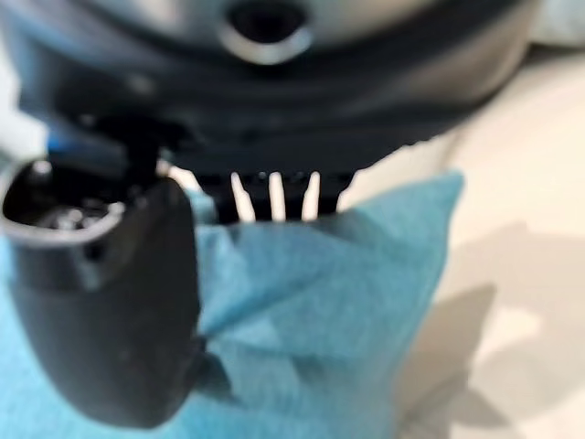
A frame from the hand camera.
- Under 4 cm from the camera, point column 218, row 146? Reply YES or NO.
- NO
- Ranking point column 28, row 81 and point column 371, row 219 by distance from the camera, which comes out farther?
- Point column 371, row 219
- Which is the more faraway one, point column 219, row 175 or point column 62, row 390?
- Point column 219, row 175
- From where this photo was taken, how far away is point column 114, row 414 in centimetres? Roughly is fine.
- 8 cm
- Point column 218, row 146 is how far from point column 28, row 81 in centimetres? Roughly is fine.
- 3 cm
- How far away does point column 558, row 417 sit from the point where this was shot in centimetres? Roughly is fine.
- 16 cm
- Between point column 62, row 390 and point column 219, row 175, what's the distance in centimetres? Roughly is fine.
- 8 cm
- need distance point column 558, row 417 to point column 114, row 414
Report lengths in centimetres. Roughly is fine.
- 24 cm
